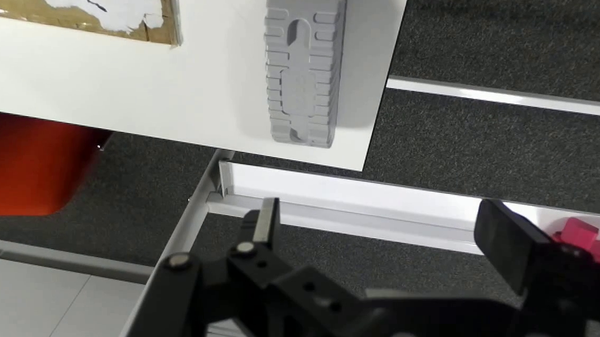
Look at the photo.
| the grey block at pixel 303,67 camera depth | 27 cm |
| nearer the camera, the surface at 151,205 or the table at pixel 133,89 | the table at pixel 133,89 |
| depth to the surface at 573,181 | 126 cm |
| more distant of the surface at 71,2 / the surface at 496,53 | the surface at 496,53 |
